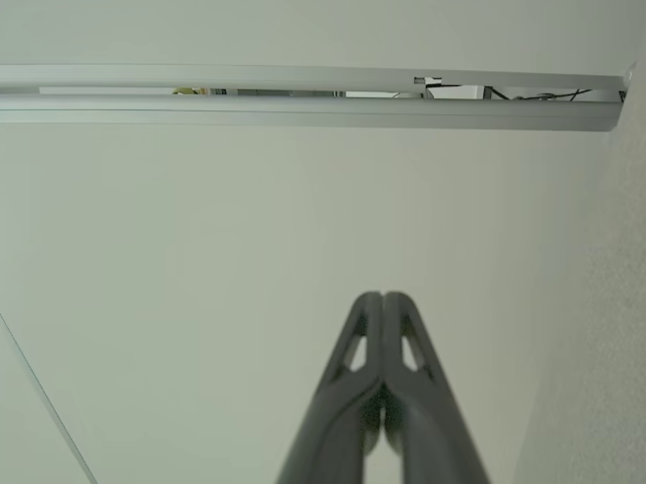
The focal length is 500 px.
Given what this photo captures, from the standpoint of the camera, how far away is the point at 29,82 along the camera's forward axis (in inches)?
29.53

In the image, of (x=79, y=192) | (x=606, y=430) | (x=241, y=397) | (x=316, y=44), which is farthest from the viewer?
(x=241, y=397)

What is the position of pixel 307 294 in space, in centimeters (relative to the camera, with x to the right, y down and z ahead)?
(-2.6, 9.1, 85.6)

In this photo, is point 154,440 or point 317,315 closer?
point 317,315

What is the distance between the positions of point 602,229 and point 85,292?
2.865ft

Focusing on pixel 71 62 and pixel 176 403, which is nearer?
pixel 71 62

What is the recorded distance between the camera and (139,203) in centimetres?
82.0

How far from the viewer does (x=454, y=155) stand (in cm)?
68.5

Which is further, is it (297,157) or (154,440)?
(154,440)

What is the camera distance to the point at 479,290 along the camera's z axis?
0.792 m

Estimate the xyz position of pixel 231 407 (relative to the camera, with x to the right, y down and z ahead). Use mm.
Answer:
(-192, 348, 1045)

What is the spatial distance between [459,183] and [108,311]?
67.9cm

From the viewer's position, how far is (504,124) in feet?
2.130

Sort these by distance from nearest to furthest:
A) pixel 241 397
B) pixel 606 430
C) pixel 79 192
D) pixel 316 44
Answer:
pixel 606 430, pixel 316 44, pixel 79 192, pixel 241 397

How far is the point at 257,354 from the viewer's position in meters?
0.952

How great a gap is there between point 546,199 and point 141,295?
0.704m

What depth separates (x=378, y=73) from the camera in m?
0.650

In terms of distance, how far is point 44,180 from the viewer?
0.828m

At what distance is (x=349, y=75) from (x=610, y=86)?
1.101 feet

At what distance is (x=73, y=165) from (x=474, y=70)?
60.3 centimetres

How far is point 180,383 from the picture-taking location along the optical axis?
40.61 inches

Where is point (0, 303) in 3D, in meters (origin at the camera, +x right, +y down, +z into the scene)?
(-0.606, 0.119, 0.994)

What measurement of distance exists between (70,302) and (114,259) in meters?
0.152
